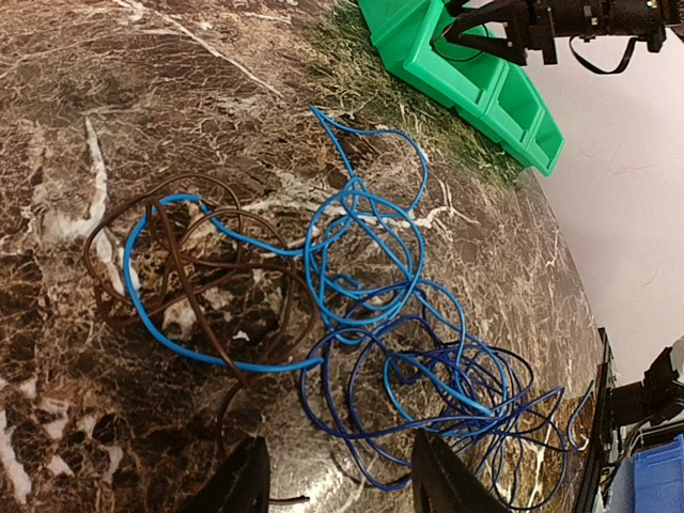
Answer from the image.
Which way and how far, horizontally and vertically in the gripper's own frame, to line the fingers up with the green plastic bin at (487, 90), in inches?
5.9 inches to the right and 4.4 inches up
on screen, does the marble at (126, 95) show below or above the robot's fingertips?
above
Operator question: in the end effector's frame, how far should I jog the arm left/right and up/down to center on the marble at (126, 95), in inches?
3.5 inches to the left and 3.8 inches up
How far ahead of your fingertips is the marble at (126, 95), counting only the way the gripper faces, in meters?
0.078 meters
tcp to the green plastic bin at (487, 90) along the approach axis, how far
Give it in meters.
0.298 meters
